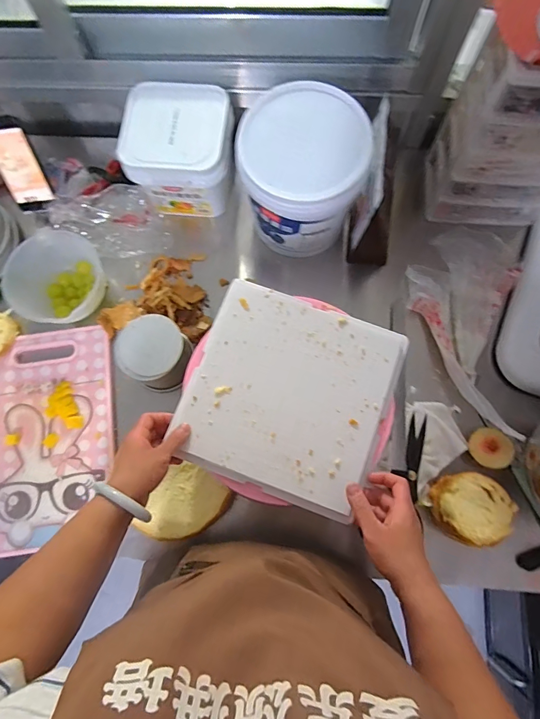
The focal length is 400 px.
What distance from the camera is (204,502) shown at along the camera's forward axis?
61.0 cm

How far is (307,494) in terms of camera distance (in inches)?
20.31

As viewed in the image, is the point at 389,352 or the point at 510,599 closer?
the point at 389,352

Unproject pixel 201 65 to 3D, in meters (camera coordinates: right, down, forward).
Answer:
(-0.121, -0.522, 0.707)

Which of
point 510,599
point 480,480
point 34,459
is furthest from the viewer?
point 510,599

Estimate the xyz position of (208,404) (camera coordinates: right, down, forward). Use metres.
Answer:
(-0.083, 0.060, 0.538)

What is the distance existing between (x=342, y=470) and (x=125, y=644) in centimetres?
31.0

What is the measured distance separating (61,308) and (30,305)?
56 millimetres

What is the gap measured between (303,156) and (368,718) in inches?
24.50

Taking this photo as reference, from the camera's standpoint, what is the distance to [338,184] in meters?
0.573

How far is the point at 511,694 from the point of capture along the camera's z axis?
99.4cm

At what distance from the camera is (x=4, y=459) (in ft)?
2.160

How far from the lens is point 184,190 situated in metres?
0.669

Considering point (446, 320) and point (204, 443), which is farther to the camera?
point (446, 320)

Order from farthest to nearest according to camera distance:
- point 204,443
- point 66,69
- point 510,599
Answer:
point 510,599, point 66,69, point 204,443

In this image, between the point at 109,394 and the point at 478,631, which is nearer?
the point at 109,394

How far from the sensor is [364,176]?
1.904 feet

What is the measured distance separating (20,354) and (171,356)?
30.5 cm

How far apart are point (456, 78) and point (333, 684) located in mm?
847

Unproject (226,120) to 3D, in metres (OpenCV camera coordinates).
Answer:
(-0.071, -0.390, 0.651)

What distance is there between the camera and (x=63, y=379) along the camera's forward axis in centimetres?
68.5

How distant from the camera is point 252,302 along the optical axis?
57.0cm

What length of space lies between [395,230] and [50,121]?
72.3 centimetres
